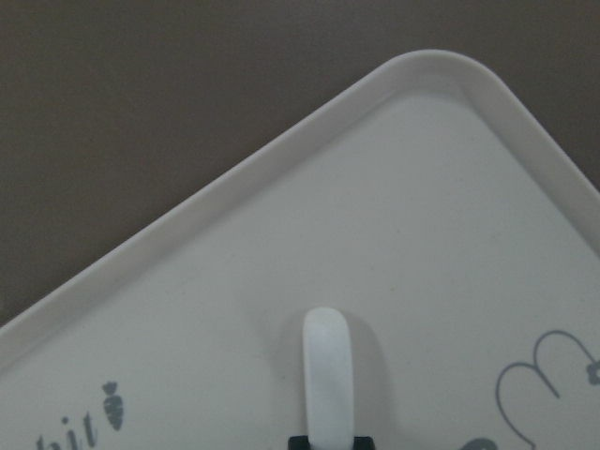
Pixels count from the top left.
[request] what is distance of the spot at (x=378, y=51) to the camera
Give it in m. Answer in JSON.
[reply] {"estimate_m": 0.219}
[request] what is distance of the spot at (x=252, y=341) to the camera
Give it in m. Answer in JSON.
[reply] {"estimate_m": 0.188}
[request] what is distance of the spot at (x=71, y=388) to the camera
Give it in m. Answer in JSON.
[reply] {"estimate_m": 0.183}
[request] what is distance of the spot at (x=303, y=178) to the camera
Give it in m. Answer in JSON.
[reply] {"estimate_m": 0.201}
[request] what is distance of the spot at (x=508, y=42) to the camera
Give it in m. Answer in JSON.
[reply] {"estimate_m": 0.223}
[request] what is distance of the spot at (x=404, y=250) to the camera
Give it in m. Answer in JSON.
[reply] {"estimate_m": 0.196}
